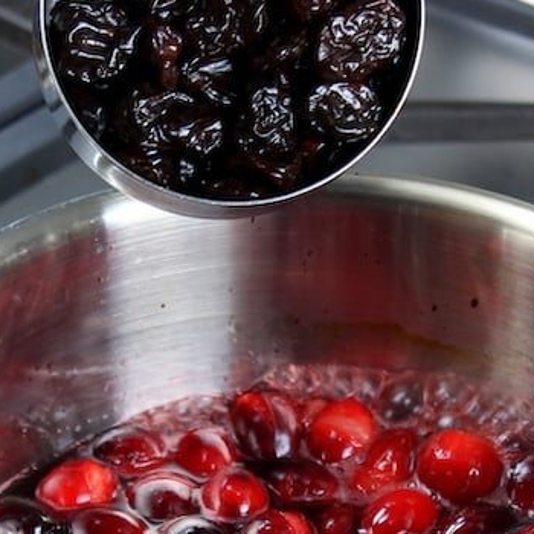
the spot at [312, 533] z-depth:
567 mm.
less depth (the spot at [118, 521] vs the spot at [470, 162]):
The spot at [118, 521].
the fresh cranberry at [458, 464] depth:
588 mm.
